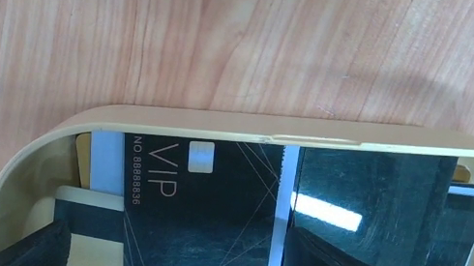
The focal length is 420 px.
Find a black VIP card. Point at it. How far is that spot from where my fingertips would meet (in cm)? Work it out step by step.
Where the fingertips would meet: pixel (176, 229), depth ≈ 14.9 cm
Black VIP card: pixel (200, 183), depth ≈ 14.4 cm
Ahead = object depth − fingertip depth = 14.4 − 14.9 = -0.5 cm
Right of the fingertips ≈ 0.8 cm
Down from the fingertips ≈ -1.7 cm
Straight-line distance = √(ahead² + right² + down²) = √((-0.5)² + 0.8² + (-1.7)²) = 1.9 cm
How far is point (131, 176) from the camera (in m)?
0.144
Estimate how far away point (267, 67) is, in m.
0.152
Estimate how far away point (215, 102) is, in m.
0.156
